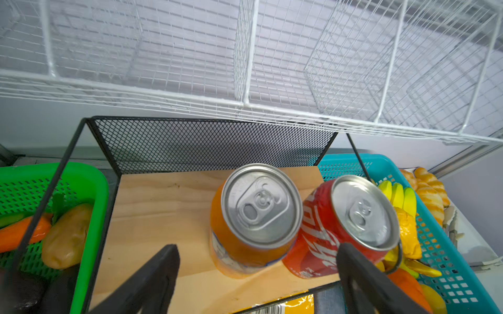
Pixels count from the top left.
With x increasing rightward in the image, would sorting the list [the orange can at pixel (255, 217), the orange round toy vegetable at pixel (400, 277)] by descending x leave it unchanged?
no

After img = np.fliplr(img), which side of the orange can at pixel (255, 217) is the orange round toy vegetable at pixel (400, 277) on, right or left?
left

Suppose someone pokes the red can at pixel (350, 213) so it slides left in the picture; does it go away from the centre or toward the centre of the frame?
toward the centre

If someone blew on the red can at pixel (350, 213) from the side facing away from the middle of the photo, which way would it drift in the image, right or left?
left

